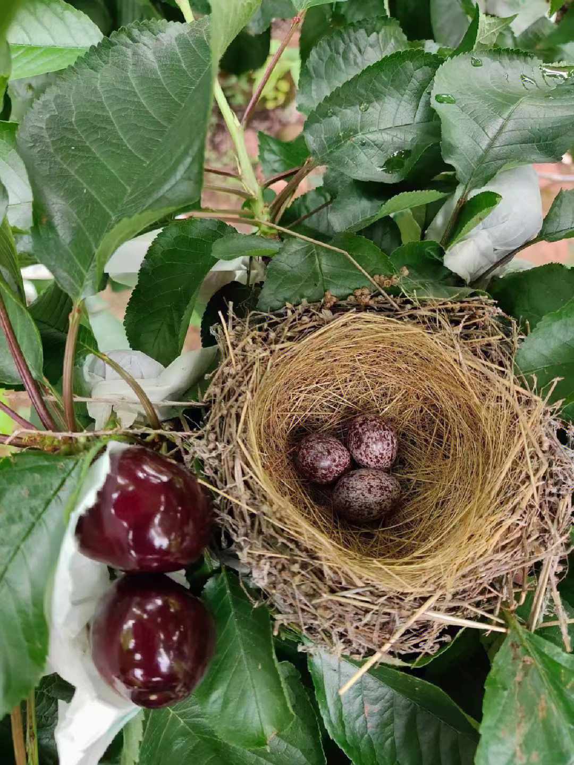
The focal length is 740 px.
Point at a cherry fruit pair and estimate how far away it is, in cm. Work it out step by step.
Location: (149, 599)
Edges: (142, 448), (153, 705)
Size in pixels = sqrt((153 - 142)**2 + (705 - 448)**2) = 257 px
Physical size ~ 5.6 cm
Depth = focal length * physical size / size in pixels = 740 * 5.6 / 257 = 16.1 cm
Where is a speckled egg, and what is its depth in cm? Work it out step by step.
Location: (365, 496)
Edges: (332, 502), (399, 489)
Size in pixels = sqrt((399 - 332)**2 + (502 - 489)**2) = 68 px
Physical size ~ 2.3 cm
Depth = focal length * physical size / size in pixels = 740 * 2.3 / 68 = 25.0 cm
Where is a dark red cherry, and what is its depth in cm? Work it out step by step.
Location: (146, 515)
Edges: (77, 538), (207, 496)
Size in pixels = sqrt((207 - 77)**2 + (538 - 496)**2) = 137 px
Physical size ~ 2.9 cm
Depth = focal length * physical size / size in pixels = 740 * 2.9 / 137 = 15.7 cm
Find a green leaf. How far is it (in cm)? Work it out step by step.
Location: (116, 145)
Edges: (52, 271), (180, 24)
Size in pixels = sqrt((180 - 52)**2 + (271 - 24)**2) = 278 px
Physical size ~ 6.1 cm
Depth = focal length * physical size / size in pixels = 740 * 6.1 / 278 = 16.2 cm
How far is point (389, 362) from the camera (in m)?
0.25
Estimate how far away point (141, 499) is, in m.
0.16
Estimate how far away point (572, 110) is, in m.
0.20
